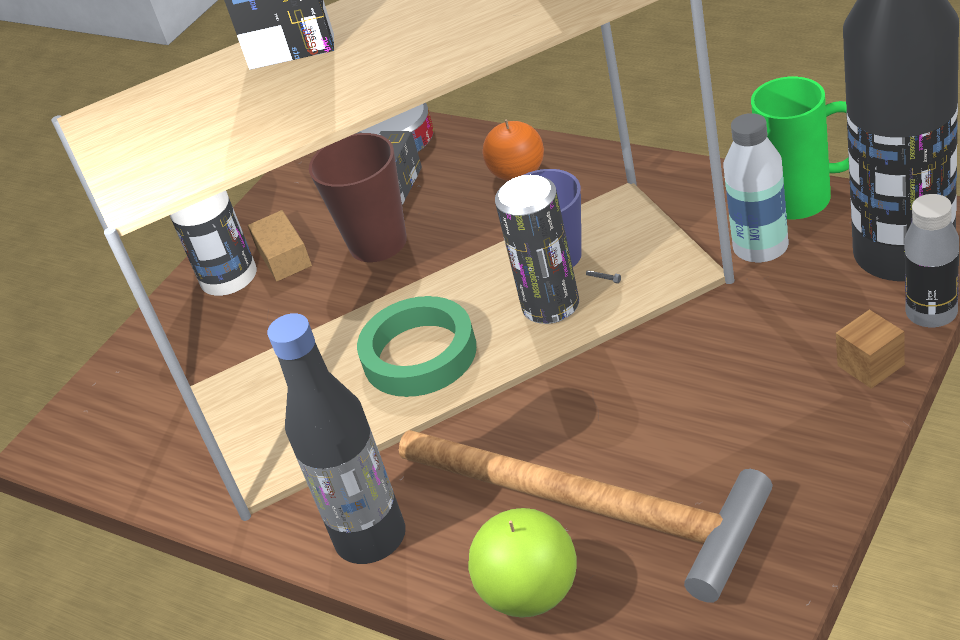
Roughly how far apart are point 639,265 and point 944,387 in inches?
36.76

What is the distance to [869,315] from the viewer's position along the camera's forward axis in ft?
3.962

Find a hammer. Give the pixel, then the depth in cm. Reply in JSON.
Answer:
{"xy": [616, 503], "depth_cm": 113.5}

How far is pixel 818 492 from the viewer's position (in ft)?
3.716

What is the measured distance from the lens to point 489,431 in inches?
49.27

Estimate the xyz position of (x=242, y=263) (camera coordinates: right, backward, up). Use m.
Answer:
(-0.234, -1.453, 0.056)

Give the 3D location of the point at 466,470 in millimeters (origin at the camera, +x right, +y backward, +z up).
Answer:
(-11, -1201, -123)

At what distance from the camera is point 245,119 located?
1102 millimetres

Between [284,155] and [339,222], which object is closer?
[284,155]

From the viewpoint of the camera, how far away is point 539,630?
42.96 inches

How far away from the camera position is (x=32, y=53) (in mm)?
3433

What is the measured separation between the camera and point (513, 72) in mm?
2957

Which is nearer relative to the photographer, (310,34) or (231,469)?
(310,34)

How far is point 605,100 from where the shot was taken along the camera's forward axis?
2.820 metres

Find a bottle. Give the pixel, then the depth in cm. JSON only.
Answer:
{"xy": [215, 245], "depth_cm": 142.3}

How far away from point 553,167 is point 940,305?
1.458 feet

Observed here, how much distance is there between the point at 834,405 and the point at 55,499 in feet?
2.224

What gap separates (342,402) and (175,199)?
189 millimetres
